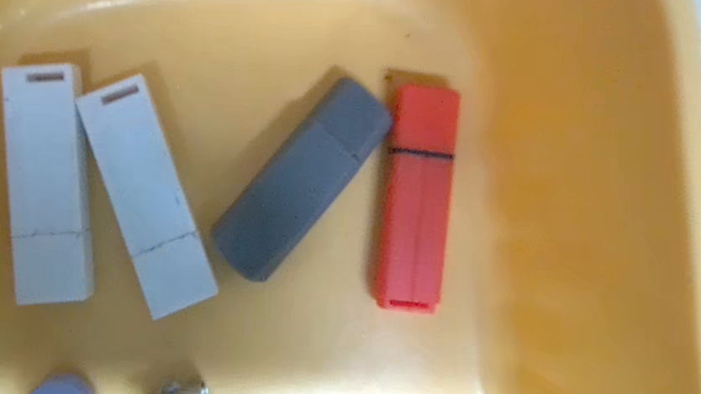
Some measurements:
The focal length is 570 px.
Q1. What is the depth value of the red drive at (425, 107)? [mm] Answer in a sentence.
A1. Along the camera's viewing axis, the red drive at (425, 107) is 145 millimeters out.

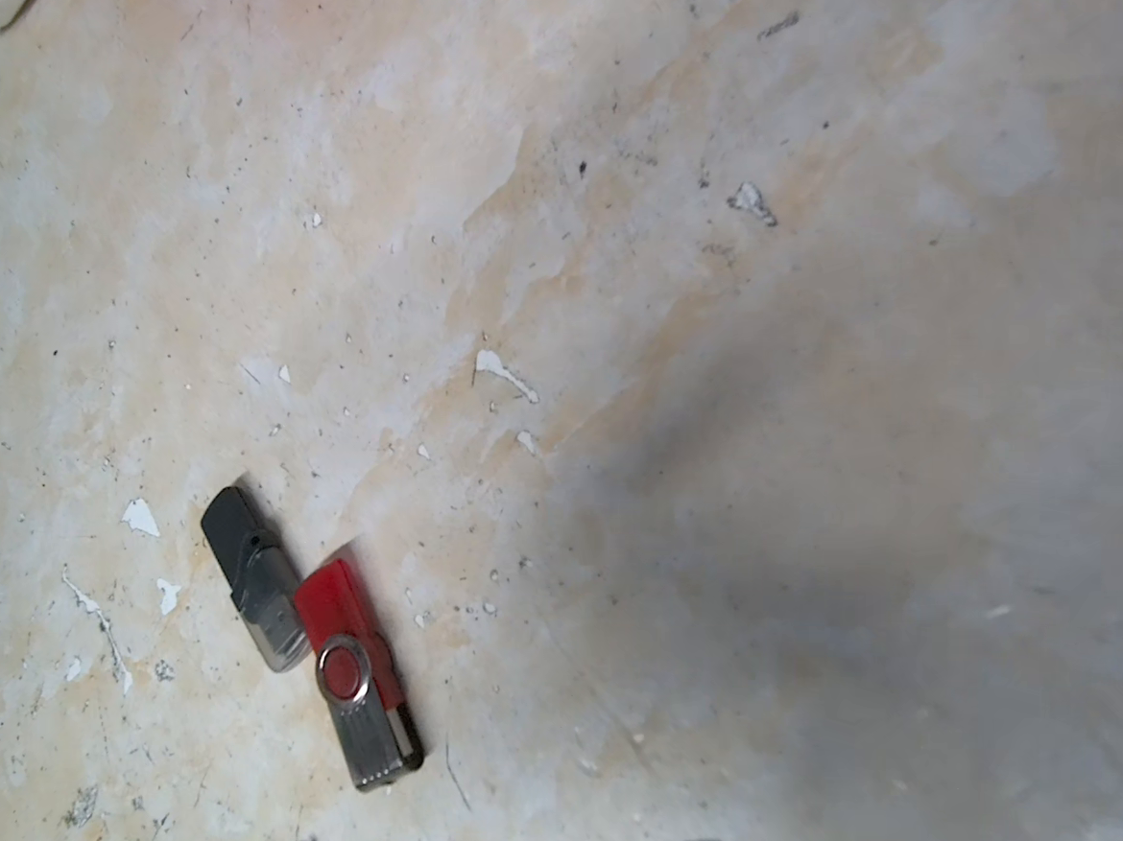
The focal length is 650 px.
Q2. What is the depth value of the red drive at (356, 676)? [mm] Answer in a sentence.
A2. Along the camera's viewing axis, the red drive at (356, 676) is 165 millimeters out.

